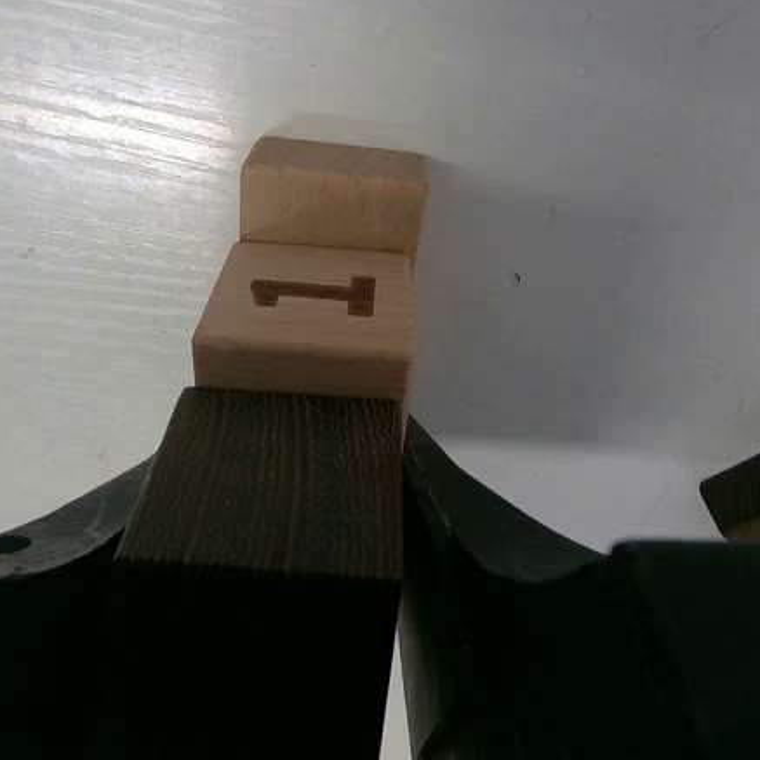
Question: Measure how far the tan block at 310,193 is from the gripper's fingertips.
Answer: Looks like 5.8 cm.

Question: Could you tell me how far to the left or right the dark block at 260,555 is from the fingers?
Answer: I'd say 0.2 cm left.

